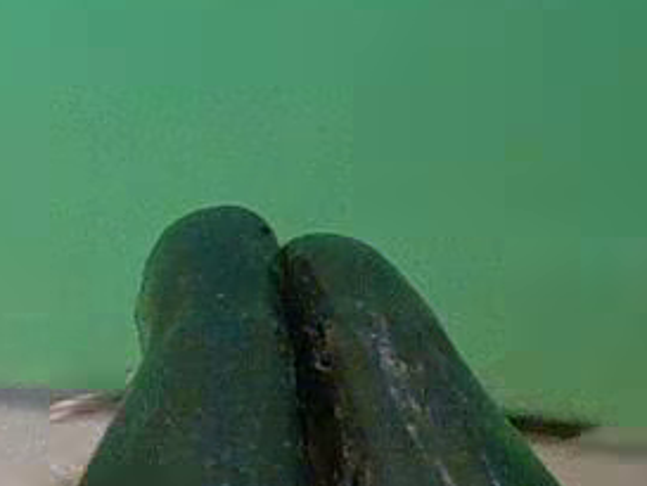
Query: the depth at the point at 287,375? (Unit: centimeters)
Result: 7.1 cm
Query: Tell me the distance between the point at 418,311 and the point at 287,375. (Unit: centimeters)
Result: 1.3 cm
Query: Is the point at 453,399 nearer to the point the photo was taken from than the point at 233,84? (yes/no)
Result: yes
